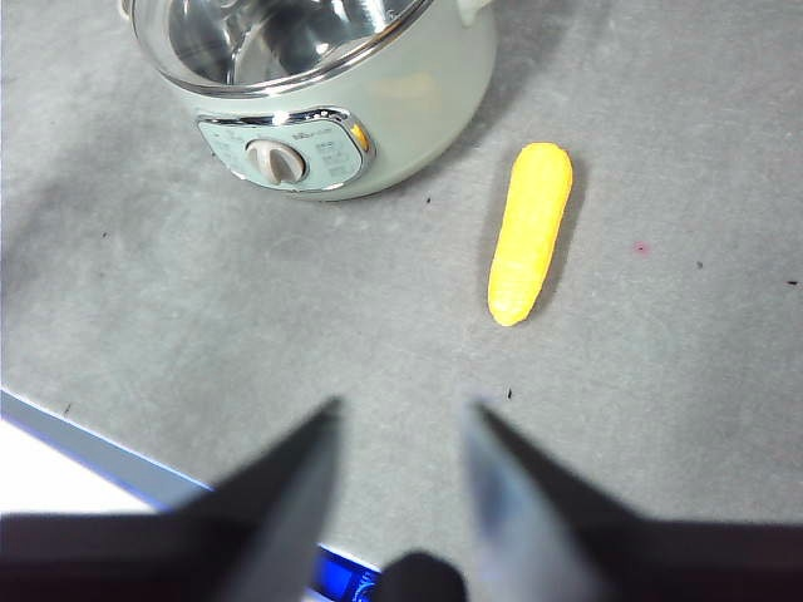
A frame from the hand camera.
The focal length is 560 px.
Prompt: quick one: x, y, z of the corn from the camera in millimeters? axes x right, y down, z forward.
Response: (77, -33, 369)

